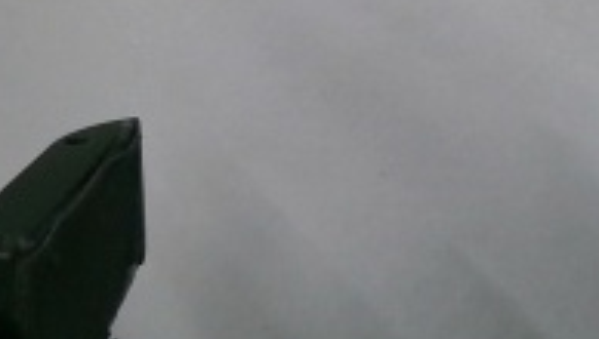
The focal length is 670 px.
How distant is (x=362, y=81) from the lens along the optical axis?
15.4cm

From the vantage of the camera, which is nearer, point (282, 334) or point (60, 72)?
point (282, 334)

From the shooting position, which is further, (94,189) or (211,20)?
(211,20)

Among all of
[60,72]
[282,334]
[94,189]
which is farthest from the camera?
[60,72]

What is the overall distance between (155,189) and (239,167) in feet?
0.060

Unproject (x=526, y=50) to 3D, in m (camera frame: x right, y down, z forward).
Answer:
(0.053, -0.028, 0.154)

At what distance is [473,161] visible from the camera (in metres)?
0.140

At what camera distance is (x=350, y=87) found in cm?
15.3

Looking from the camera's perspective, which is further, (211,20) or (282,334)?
(211,20)

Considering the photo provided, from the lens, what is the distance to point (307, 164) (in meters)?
0.144

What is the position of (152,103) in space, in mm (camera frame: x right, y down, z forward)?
(-34, -16, 155)

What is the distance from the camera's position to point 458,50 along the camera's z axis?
6.14 inches

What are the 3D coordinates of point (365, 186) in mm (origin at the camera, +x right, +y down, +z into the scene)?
(14, 3, 140)

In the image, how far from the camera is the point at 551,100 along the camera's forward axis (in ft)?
0.481

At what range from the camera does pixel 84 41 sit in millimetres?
168

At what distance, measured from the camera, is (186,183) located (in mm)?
144

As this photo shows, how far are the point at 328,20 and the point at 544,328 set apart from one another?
8.7cm

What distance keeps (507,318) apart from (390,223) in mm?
28

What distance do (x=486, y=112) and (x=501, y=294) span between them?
41mm

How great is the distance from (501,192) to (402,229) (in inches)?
0.86

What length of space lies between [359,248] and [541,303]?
0.035 m

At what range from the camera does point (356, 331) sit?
12.5 centimetres

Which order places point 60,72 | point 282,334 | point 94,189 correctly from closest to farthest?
point 94,189
point 282,334
point 60,72
